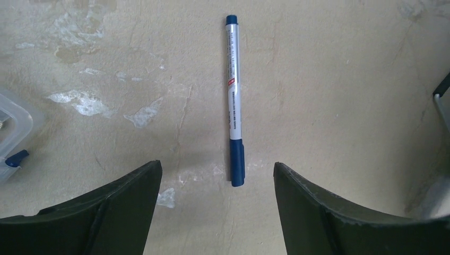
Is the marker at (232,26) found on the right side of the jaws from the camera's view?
yep
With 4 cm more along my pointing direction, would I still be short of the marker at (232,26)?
yep
